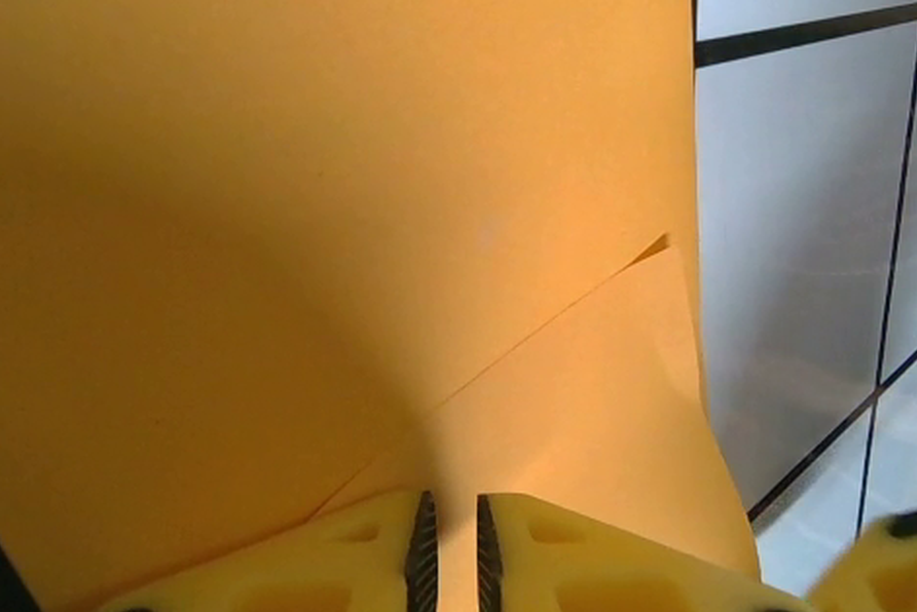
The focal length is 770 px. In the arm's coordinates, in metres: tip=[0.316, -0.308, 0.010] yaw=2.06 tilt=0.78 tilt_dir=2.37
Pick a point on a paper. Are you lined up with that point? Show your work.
Paper: at (248, 96)
Where the gripper would land if lowered straight down: (437, 516)
Gap right in the image ≈ -0.022 m
Gap up in the image ≈ 0.052 m
Image right, in the arm's axes = (cos(yaw), sin(yaw)) = (cos(2.06), sin(2.06)) = (-0.470, 0.883)
Image up, in the arm's axes = (-sin(yaw), cos(yaw)) = (-0.883, -0.470)
Move = gap right × image right + gap up × image up = -0.022 × (-0.470, 0.883) + 0.052 × (-0.883, -0.470) = (-0.036, -0.044) m
New position = tip + move = (0.316, -0.308) + (-0.036, -0.044) = (0.280, -0.352) m
Distance to move = √((-0.036)² + (-0.044)²) = 0.057 m
Lined up (within 0.02 m)? 0.057 ≥ 0.02, so no
